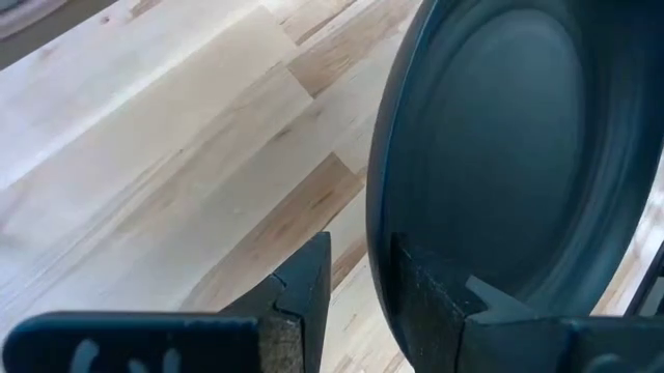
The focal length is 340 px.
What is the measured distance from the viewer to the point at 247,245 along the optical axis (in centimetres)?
27.2

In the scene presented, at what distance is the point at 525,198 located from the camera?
6.65 inches

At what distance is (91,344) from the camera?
0.034m

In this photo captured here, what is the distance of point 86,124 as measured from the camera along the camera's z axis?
0.783ft

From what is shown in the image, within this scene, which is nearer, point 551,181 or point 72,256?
point 551,181

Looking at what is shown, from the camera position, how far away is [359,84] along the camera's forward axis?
0.315 metres

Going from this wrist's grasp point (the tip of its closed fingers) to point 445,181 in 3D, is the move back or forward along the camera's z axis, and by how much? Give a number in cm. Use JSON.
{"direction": "forward", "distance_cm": 3.4}

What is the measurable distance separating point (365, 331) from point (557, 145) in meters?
0.217

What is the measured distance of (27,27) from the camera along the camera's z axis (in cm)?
23.0

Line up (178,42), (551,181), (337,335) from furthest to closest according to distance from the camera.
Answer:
1. (337,335)
2. (178,42)
3. (551,181)

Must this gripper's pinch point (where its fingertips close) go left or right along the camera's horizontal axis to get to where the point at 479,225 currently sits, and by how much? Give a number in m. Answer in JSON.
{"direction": "right", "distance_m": 0.058}

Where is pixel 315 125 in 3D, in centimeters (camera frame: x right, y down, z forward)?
(-1.7, -5.6, 29.8)

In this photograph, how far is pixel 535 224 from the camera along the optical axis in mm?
175

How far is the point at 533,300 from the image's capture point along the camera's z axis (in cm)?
17.1

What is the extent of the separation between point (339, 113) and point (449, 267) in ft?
0.805

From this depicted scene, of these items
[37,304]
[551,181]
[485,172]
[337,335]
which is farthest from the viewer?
[337,335]

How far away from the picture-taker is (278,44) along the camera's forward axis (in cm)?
29.1

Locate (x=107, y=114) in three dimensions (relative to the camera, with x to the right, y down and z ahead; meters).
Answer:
(-0.166, -0.055, 0.243)

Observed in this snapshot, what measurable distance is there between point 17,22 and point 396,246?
0.985 feet

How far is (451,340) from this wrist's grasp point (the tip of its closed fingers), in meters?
0.048

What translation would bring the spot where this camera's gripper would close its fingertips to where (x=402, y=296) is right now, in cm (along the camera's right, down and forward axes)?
(0.8, 1.0, -1.9)

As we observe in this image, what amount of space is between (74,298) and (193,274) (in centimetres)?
7.8

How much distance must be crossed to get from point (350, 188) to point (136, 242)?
17.5 cm

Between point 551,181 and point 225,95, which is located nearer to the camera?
point 551,181

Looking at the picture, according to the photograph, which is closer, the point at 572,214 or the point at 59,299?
the point at 572,214

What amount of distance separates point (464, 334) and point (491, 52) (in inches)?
4.92

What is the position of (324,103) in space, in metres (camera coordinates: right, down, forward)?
(-0.009, -0.078, 0.302)
